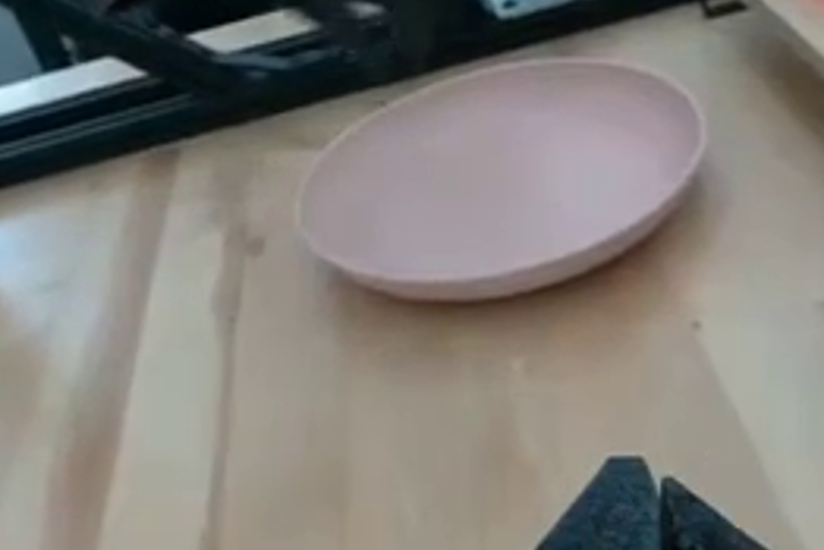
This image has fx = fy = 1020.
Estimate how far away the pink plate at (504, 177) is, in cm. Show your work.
Physical size ≈ 18.8 cm
Edges: (306, 237), (702, 124)
Apparent size = √((702 − 306)² + (237 − 124)²) = 412 px
Distance = focal length × physical size / apparent size = 1020 × 18.8 / 412 = 46.5 cm
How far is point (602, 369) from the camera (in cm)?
38.5
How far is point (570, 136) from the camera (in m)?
0.527
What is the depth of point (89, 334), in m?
0.471
